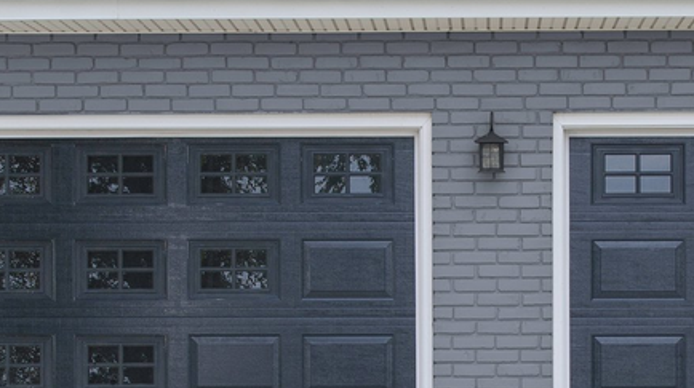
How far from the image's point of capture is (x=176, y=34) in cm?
598

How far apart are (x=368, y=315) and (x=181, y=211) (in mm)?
1173

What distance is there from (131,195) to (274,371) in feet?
4.08

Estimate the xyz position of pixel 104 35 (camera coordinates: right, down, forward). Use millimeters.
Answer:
(-1269, -842, 6042)

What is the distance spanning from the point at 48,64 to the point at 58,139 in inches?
16.6

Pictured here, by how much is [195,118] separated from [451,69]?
1.40 metres

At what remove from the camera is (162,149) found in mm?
6152

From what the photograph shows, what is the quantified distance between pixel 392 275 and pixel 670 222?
1.55m

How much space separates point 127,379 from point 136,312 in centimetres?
38

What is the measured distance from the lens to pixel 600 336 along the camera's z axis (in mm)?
5770

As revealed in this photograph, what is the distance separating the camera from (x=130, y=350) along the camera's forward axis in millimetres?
6211

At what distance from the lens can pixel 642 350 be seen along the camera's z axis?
575 centimetres

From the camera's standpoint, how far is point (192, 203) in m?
6.14

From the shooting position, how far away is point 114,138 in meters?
6.18

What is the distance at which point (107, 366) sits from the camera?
245 inches

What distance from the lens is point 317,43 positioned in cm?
586

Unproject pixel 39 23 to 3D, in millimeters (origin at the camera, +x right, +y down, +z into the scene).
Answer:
(-1545, -870, 5830)

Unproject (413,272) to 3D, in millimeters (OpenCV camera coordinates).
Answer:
(364, 427, 5910)
